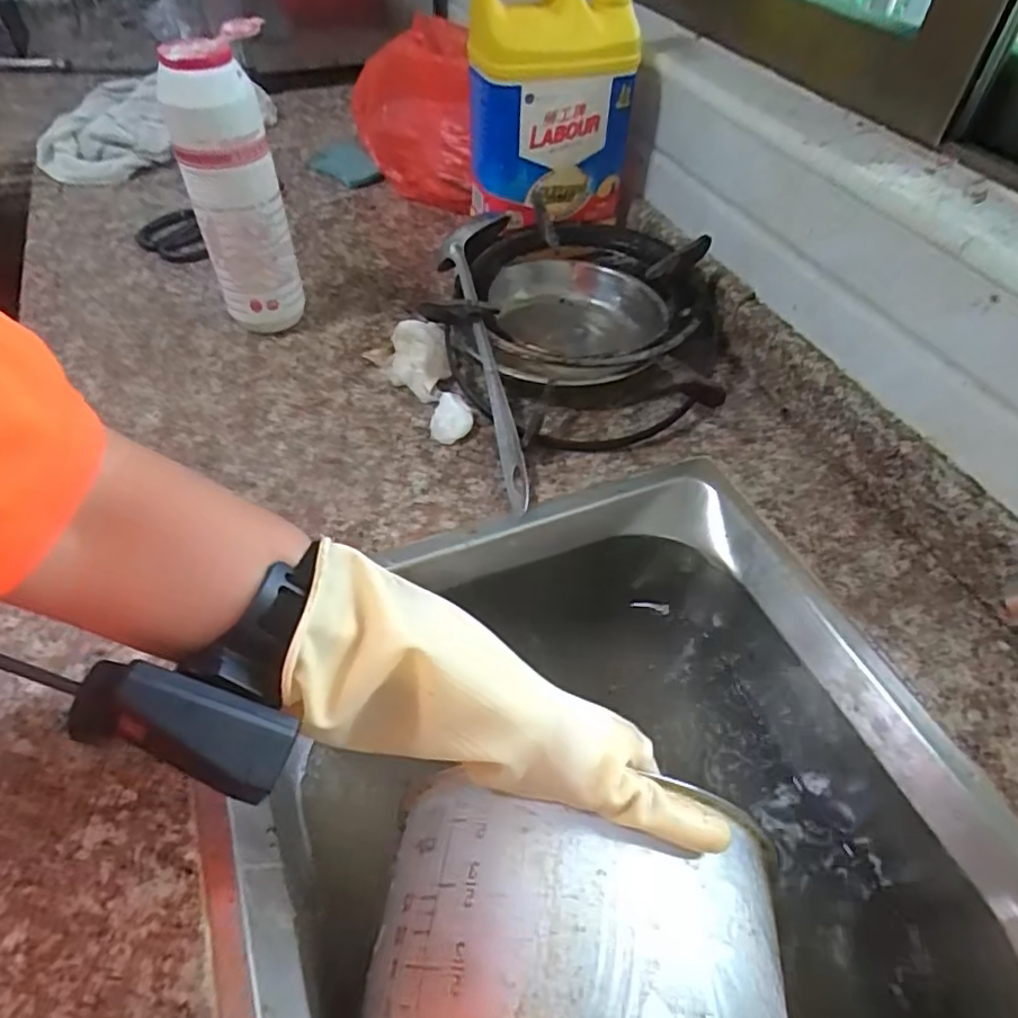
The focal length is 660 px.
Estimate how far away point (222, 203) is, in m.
0.527
